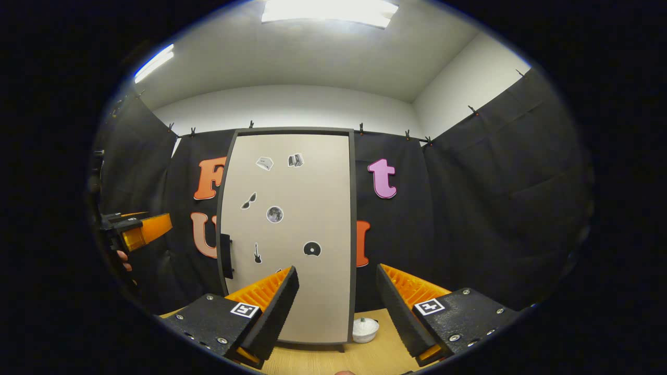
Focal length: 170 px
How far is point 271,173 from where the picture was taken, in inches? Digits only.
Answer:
17.2
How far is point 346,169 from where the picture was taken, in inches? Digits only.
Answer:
18.3
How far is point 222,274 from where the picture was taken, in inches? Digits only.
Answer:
13.4
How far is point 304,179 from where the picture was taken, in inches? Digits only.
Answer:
17.4
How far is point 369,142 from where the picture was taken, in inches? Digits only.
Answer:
46.3
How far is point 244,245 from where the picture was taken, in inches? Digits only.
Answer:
14.9
